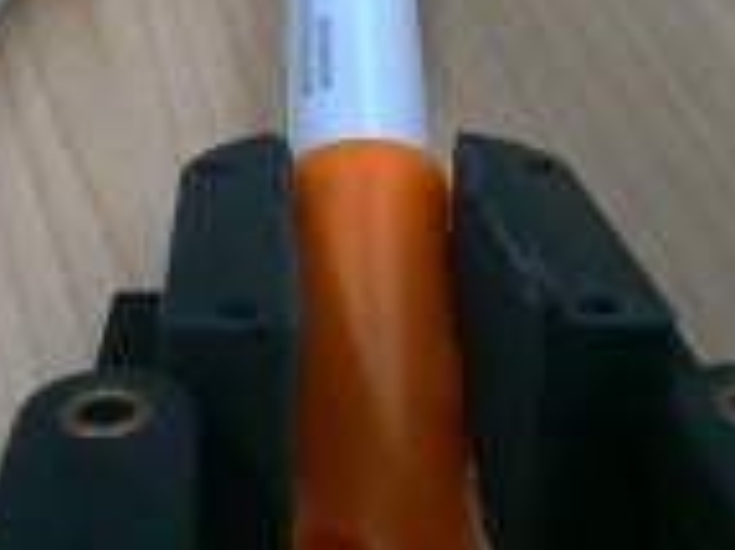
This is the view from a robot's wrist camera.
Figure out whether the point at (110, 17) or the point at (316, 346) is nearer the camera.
The point at (316, 346).
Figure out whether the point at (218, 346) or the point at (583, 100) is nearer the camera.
The point at (218, 346).
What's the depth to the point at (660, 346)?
~70mm.
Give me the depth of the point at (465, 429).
~86mm.
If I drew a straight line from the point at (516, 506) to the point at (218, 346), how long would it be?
~23mm.
